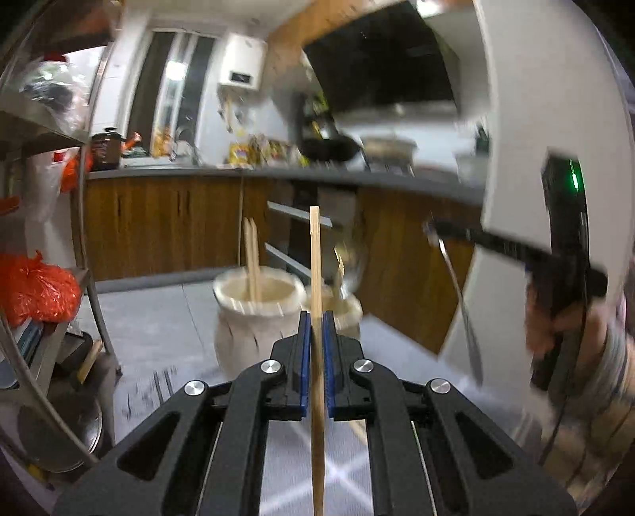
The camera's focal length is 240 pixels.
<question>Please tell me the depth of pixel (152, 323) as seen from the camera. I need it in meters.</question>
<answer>1.064 meters</answer>
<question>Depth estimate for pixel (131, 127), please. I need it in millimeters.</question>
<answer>1414 millimeters</answer>
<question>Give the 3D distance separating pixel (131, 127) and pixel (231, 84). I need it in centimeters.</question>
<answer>94.4 centimeters</answer>
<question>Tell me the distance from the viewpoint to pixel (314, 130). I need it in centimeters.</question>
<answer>101.8 centimeters</answer>
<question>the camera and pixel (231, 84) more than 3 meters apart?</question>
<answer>no</answer>
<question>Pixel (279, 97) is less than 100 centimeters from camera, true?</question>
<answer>no</answer>
